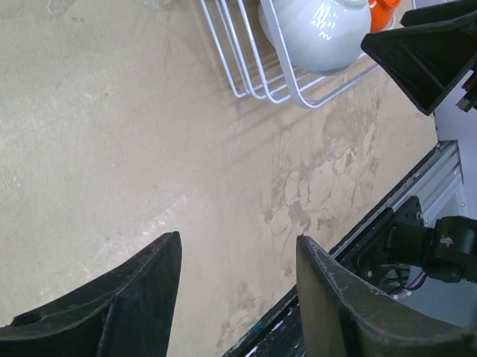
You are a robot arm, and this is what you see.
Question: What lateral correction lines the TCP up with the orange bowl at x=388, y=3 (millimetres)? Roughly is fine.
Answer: right by 161 mm

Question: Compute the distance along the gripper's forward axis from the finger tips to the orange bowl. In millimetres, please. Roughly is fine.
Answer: 372 mm

